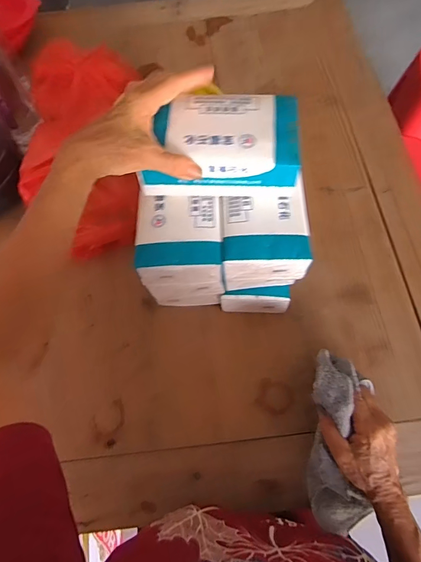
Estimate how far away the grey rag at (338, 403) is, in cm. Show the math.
Edges: (341, 358), (339, 535)
Physical span ≈ 20.9 cm
Span in pixels = √((341 − 339)² + (535 − 358)²) = 177 px
Focal length ≈ 370 px
Distance = focal length × physical span ÷ span in pixels = 370 × 20.9 ÷ 177 = 43.7 cm
